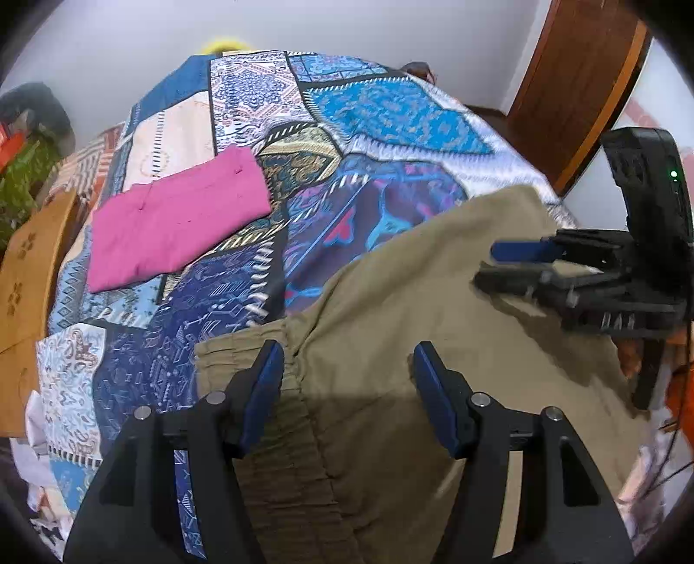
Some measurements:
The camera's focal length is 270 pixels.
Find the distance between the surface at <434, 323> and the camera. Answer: approximately 13.7 cm
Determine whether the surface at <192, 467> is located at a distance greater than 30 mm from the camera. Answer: yes
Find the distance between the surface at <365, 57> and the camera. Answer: approximately 108.3 cm
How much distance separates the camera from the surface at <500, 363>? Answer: approximately 12.5 cm
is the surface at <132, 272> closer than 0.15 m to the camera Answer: no
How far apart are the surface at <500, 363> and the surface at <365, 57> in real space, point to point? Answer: approximately 158.4 cm
